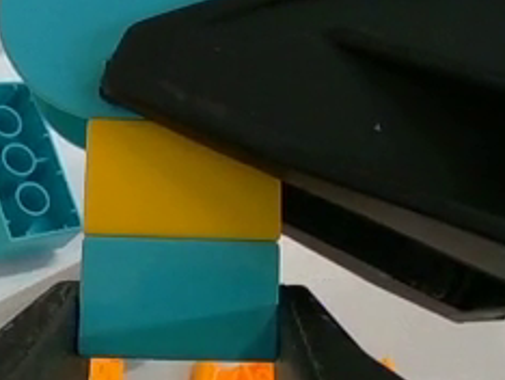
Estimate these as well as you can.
Prompt: Which vertical direction in the image is the yellow brick at <158, 186> from the teal brick at <158, 296>? Answer up or down.
Response: up

Prompt: Which way sideways should the yellow brick at <158, 186> move so that it sits halfway across the photo horizontally?
Response: right

Prompt: Is the width of the teal brick at <158, 296> shorter than 4 cm?
Response: yes

